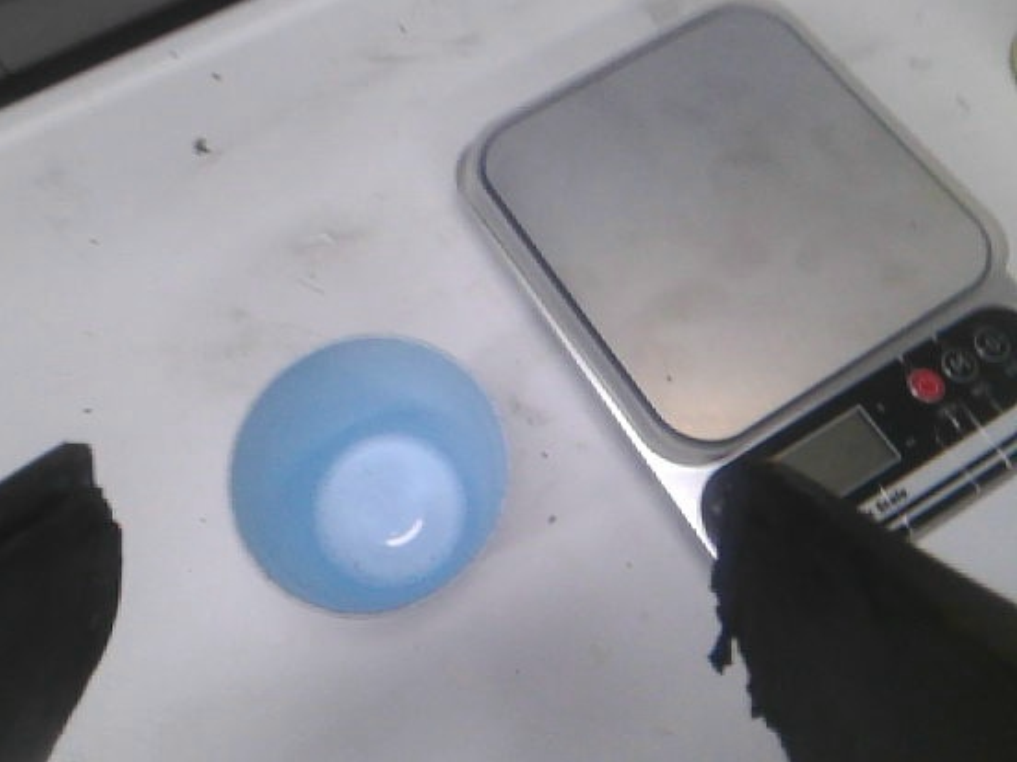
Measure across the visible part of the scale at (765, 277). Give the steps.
Physical span ≈ 19.1 cm
Edges: (622, 58), (945, 520)
Span in the image = √((945 − 622)² + (520 − 58)²) = 564 px
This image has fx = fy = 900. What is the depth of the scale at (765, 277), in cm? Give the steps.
Distance from the camera = focal length × physical span ÷ span in the image = 900 × 19.1 ÷ 564 = 30.5 cm
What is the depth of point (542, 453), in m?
0.32
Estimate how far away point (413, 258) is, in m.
0.35
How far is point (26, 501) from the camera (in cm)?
8.8
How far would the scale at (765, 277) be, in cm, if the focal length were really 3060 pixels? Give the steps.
Distance from the camera = focal length × physical span ÷ span in the image = 3060 × 19.1 ÷ 564 = 103.6 cm
